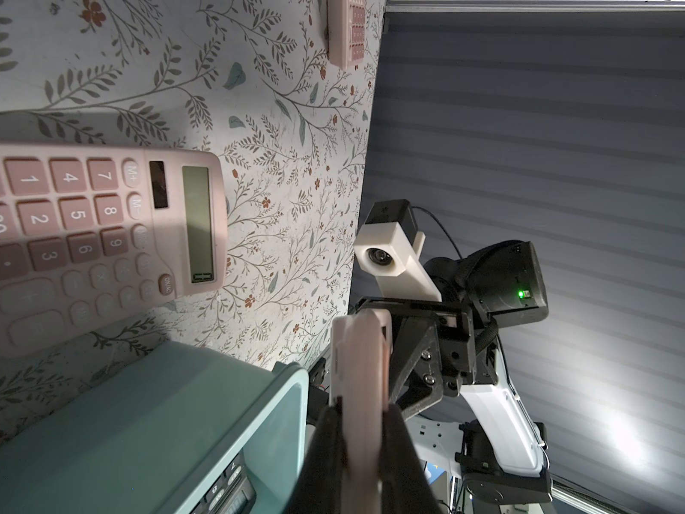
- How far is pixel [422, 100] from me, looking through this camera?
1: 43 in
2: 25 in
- 2
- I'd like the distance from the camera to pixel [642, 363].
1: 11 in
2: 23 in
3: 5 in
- 2
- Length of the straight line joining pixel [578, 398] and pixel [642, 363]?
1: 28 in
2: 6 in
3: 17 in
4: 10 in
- 2
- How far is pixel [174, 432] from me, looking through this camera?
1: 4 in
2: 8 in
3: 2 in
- 2
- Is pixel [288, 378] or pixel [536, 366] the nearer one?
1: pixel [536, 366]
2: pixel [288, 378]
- 2
